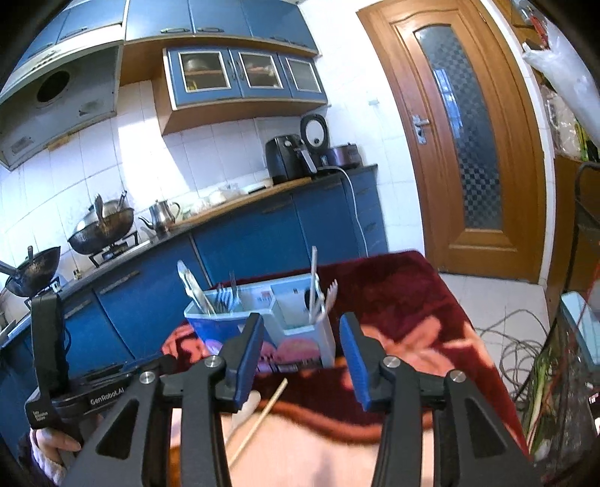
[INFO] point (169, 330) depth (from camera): 655 mm
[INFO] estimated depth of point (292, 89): 1140 mm
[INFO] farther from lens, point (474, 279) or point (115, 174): point (474, 279)
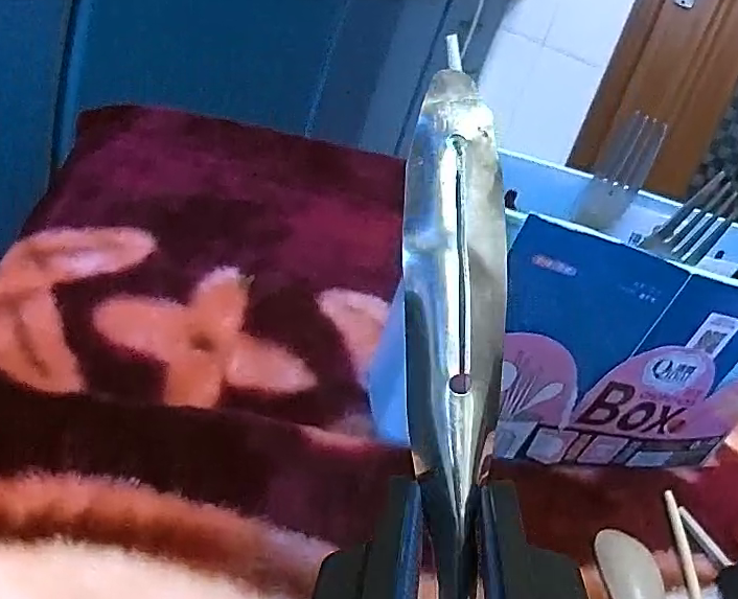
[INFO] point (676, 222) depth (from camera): 272 mm
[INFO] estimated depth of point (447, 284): 126 mm
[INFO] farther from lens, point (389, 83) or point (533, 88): point (533, 88)
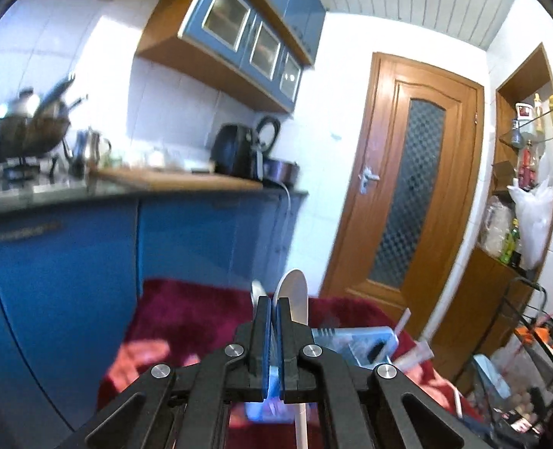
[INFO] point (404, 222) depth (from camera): 1374 mm
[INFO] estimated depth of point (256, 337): 82 mm
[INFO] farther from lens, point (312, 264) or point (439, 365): point (312, 264)
